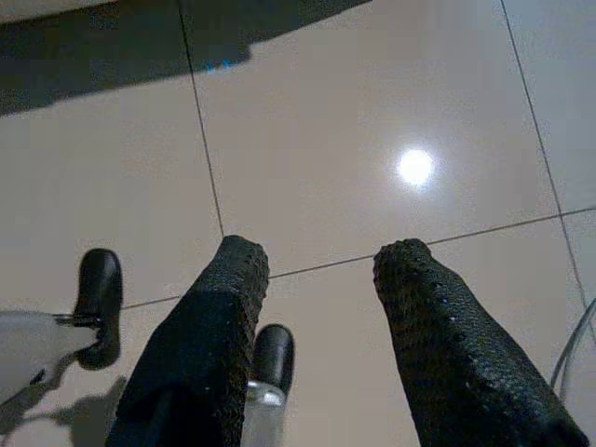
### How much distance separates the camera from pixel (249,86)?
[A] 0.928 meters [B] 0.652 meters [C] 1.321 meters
[B]

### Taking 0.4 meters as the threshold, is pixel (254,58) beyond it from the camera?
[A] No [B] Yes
[B]

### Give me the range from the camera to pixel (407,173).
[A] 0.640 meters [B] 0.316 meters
[A]

